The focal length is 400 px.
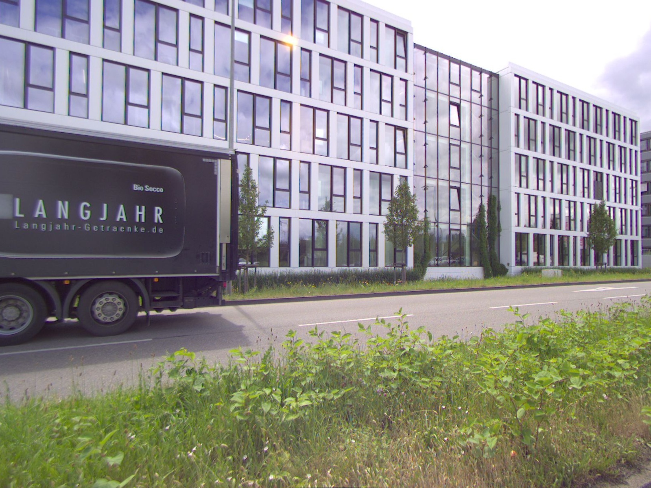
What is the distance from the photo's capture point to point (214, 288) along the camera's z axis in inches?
324

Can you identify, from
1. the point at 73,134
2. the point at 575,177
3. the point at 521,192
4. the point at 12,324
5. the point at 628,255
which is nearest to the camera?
the point at 73,134

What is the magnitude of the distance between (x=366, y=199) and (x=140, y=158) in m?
21.7

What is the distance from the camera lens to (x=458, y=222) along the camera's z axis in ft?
112

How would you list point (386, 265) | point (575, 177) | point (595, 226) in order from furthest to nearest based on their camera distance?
point (575, 177), point (595, 226), point (386, 265)

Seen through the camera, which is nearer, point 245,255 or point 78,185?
point 78,185

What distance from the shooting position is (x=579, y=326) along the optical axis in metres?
5.32

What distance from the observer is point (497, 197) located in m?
36.7

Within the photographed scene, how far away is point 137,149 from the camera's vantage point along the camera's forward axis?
7.25m

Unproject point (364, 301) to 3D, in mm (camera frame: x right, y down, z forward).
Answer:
(1102, 1556, 11113)

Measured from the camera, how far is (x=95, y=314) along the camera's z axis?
292 inches

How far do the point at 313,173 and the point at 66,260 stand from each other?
2011 centimetres

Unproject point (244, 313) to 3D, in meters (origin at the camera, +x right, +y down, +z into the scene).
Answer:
(-1.77, 1.47, 8.92)

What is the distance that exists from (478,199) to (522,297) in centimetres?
2520

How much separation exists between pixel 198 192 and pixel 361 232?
20.6m

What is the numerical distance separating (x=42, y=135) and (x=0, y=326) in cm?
360

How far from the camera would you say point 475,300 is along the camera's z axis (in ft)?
38.3

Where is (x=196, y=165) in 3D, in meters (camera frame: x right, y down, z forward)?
(-2.48, -1.46, 7.85)

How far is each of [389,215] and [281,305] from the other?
587 inches

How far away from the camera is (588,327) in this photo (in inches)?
210

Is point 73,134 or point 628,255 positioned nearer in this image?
point 73,134

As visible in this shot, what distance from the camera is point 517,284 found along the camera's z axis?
16.6 m

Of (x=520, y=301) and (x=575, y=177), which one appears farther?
(x=575, y=177)
